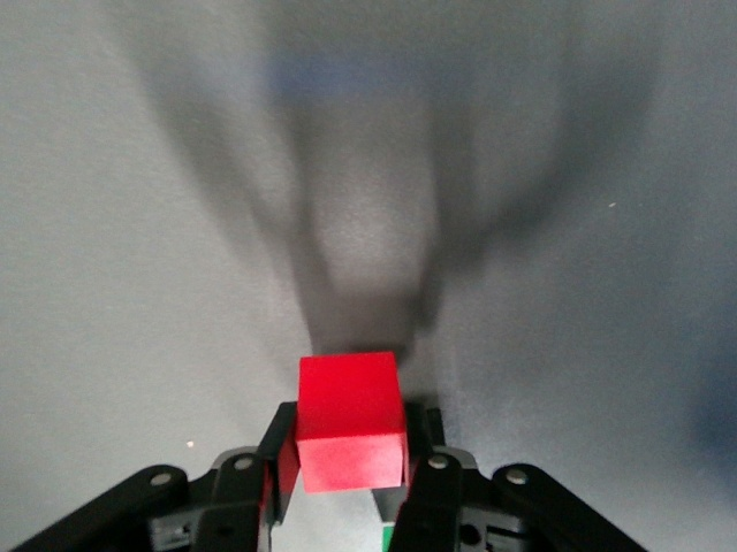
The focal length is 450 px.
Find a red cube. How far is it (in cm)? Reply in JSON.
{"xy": [351, 426], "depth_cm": 13.9}
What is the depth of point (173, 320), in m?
0.174
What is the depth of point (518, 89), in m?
0.127
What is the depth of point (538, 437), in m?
0.224
